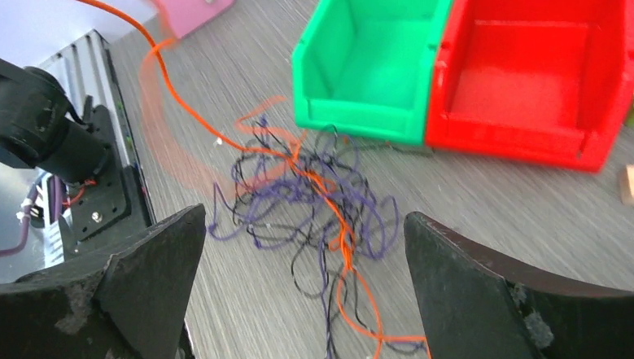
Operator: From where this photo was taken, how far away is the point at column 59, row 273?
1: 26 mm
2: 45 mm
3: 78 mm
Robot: 3
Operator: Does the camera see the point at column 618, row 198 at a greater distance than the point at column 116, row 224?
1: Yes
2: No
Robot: 2
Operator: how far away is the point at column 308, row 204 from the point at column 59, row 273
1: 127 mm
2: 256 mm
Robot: 2
